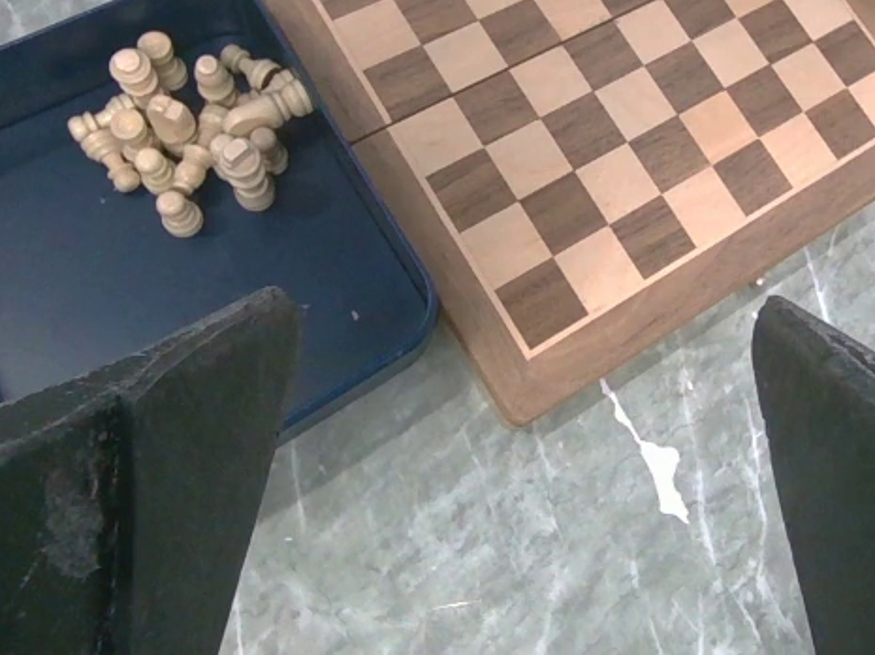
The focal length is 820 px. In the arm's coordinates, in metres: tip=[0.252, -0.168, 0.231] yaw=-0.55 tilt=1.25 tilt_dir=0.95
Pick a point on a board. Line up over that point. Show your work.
Board: pixel (625, 89)
Going straight down, the gripper lands at: (441, 424)
Gap right in the picture ≈ 0.078 m
Gap up in the picture ≈ 0.158 m
Picture right, in the arm's axes = (cos(yaw), sin(yaw)) = (cos(-0.55), sin(-0.55)) = (0.853, -0.523)
Picture up, in the arm's axes = (-sin(yaw), cos(yaw)) = (0.523, 0.853)
Move = gap right * picture right + gap up * picture up = 0.078 * (0.853, -0.523) + 0.158 * (0.523, 0.853) = (0.149, 0.094) m
Goal = tip + move = (0.252, -0.168) + (0.149, 0.094) = (0.401, -0.074) m
Distance to move = sqrt(0.149^2 + 0.094^2) = 0.176 m
Lined up already (within 0.02 m)? 0.176 >= 0.02, so no
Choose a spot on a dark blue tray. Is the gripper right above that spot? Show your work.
Dark blue tray: pixel (0, 273)
Going straight down, the gripper lands at: (441, 424)
Gap right in the picture ≈ -0.189 m
Gap up in the picture ≈ 0.056 m
Picture right, in the arm's axes = (cos(yaw), sin(yaw)) = (cos(-0.55), sin(-0.55)) = (0.853, -0.523)
Picture up, in the arm's axes = (-sin(yaw), cos(yaw)) = (0.523, 0.853)
Move = gap right * picture right + gap up * picture up = -0.189 * (0.853, -0.523) + 0.056 * (0.523, 0.853) = (-0.132, 0.147) m
Goal = tip + move = (0.252, -0.168) + (-0.132, 0.147) = (0.120, -0.021) m
Distance to move = sqrt((-0.132)^2 + 0.147^2) = 0.198 m
Lined up (within 0.02 m)? 0.198 >= 0.02, so no
